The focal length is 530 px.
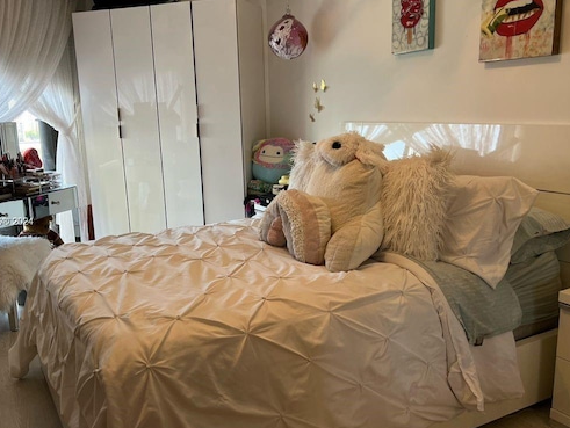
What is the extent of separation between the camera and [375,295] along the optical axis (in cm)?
177

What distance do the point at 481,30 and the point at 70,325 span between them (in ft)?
7.20

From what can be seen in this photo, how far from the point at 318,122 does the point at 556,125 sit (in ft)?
5.68

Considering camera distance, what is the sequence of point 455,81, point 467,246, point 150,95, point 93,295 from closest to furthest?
1. point 93,295
2. point 467,246
3. point 455,81
4. point 150,95

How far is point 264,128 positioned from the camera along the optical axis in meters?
4.22

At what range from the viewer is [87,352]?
149 cm

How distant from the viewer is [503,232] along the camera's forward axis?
81.4 inches

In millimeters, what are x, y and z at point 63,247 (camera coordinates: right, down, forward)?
(-1032, 157, 2404)

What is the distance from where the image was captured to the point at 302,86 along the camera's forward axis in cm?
385

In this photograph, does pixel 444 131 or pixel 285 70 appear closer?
pixel 444 131

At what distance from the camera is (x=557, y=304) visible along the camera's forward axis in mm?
2259

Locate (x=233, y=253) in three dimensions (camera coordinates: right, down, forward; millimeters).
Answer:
(-218, 168, 2230)

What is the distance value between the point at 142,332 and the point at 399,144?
2.00m

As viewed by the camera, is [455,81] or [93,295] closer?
[93,295]

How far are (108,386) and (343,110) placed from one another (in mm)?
2562

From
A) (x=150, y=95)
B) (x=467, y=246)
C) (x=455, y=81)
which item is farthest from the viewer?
(x=150, y=95)

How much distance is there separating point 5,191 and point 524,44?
309 centimetres

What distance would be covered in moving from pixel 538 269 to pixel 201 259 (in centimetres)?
137

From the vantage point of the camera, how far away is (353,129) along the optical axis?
3333 mm

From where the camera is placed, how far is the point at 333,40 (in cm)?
347

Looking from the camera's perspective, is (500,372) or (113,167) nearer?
(500,372)

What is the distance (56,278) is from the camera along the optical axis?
79.3 inches

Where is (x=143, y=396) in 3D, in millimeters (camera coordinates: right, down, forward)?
(-372, 479, 1360)
